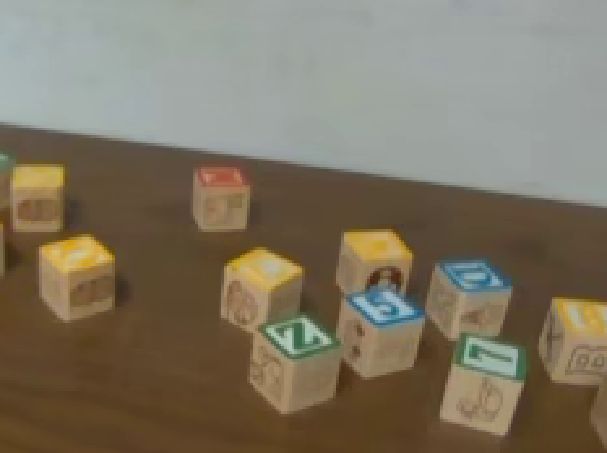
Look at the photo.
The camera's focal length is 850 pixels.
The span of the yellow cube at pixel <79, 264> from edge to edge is 1.5 inches.
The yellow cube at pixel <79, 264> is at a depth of 16.6 inches.
